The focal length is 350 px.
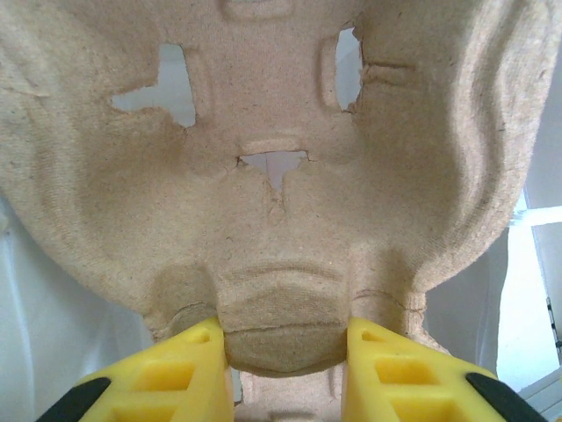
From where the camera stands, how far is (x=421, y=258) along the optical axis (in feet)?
0.259

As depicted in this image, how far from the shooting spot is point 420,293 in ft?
0.271

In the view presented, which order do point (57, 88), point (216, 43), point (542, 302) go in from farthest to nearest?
point (542, 302)
point (216, 43)
point (57, 88)

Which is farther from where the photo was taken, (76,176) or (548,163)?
(548,163)

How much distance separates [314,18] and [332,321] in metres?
0.073

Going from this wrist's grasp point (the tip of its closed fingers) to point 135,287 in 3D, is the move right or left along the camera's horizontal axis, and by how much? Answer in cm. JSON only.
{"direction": "left", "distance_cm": 3.6}

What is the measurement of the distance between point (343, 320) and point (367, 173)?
0.039 meters

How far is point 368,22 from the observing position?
0.264ft

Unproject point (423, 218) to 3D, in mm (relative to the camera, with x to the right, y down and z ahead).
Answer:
(33, 2, 80)

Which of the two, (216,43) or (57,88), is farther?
(216,43)

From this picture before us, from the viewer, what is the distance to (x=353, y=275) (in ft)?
0.282

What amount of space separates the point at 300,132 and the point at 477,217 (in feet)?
0.159

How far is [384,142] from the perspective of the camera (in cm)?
8.8

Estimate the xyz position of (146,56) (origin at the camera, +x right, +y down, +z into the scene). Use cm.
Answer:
(-3.1, -3.5, 7.9)

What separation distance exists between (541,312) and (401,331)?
533mm

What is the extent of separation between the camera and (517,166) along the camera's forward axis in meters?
0.067

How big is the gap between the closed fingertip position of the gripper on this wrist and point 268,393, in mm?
25

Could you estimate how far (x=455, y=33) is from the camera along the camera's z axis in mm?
62

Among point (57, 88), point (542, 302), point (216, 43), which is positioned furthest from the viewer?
point (542, 302)

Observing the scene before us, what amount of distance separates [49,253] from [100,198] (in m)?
0.016

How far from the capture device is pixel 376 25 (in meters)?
0.079

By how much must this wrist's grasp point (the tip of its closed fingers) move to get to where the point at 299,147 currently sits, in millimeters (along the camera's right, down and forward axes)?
(4, -52, 3)

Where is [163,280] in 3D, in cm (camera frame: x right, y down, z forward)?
(-2.9, 1.7, 8.5)

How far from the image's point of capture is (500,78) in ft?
0.199

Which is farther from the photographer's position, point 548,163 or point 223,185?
point 548,163

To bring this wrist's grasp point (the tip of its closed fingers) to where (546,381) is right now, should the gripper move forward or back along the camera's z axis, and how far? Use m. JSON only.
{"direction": "forward", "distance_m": 0.391}

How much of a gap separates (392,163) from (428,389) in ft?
0.168
